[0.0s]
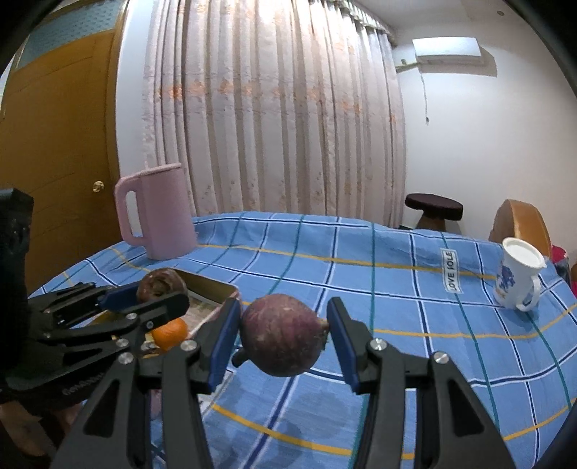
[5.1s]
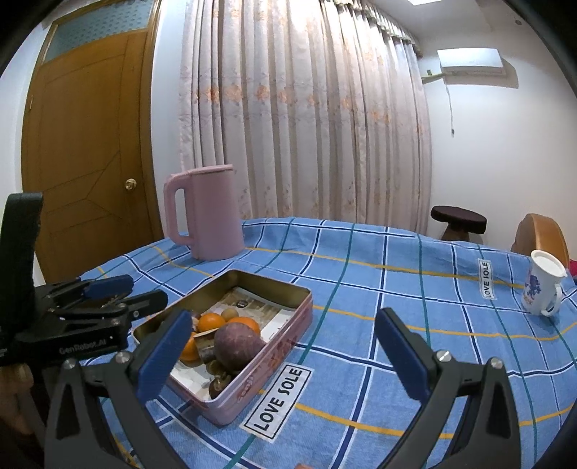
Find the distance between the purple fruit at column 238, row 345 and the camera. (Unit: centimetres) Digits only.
18.1
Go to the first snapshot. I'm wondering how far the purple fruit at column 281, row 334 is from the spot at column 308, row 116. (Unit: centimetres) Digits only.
148.6
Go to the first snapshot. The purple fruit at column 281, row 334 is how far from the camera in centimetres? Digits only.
9.7
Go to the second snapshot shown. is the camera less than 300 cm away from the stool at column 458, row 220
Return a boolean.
True
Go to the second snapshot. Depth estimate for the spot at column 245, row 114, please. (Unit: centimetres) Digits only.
102.4
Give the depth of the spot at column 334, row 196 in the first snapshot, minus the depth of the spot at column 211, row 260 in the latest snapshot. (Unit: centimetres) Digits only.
109.1
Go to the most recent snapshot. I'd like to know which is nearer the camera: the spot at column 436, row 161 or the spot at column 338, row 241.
spot at column 338, row 241
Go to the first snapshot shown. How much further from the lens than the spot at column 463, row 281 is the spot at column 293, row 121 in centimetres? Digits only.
95.8
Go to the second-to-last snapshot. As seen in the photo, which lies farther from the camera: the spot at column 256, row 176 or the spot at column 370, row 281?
spot at column 256, row 176
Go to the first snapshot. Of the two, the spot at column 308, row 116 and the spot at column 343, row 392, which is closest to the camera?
spot at column 343, row 392
